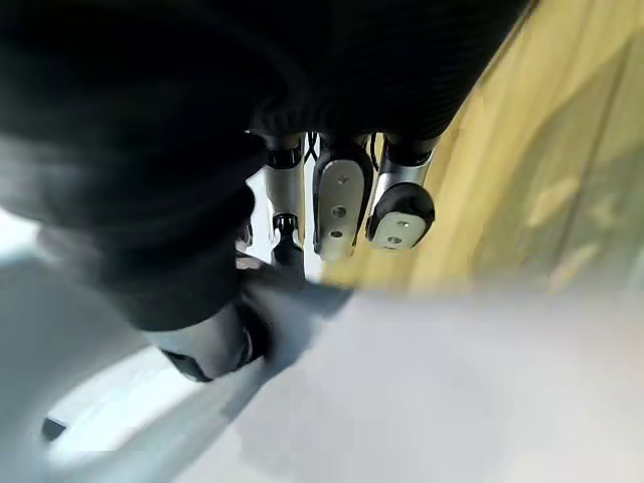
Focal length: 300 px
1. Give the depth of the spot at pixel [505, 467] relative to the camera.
About 71 mm.
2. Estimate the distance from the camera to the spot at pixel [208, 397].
About 71 mm.
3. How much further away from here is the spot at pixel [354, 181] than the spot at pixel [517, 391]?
About 37 mm.
